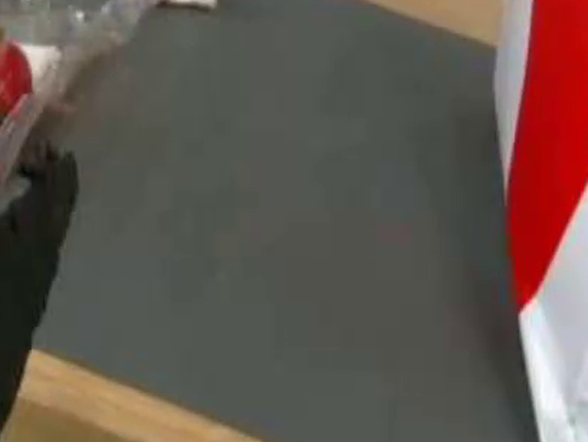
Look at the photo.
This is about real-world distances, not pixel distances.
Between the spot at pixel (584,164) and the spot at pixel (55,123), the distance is 236 mm.
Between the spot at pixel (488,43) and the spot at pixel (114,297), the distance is 417 mm.
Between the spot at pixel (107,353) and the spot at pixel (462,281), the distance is 171 mm.
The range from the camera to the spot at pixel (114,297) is 269 mm.
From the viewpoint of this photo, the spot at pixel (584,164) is 235 mm away.
